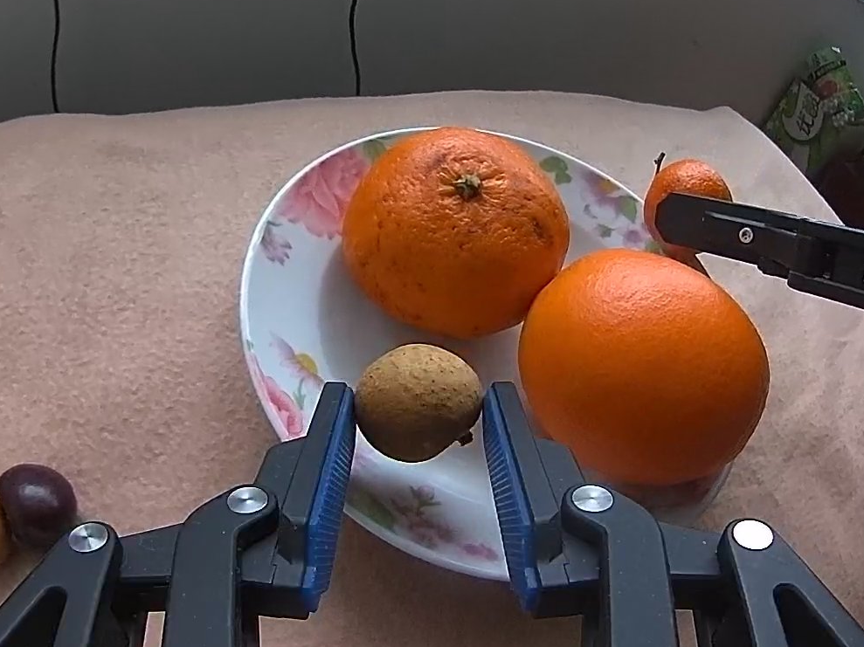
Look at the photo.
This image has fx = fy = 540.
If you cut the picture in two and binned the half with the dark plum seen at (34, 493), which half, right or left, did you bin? Left
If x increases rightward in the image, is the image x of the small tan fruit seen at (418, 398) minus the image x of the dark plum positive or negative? Positive
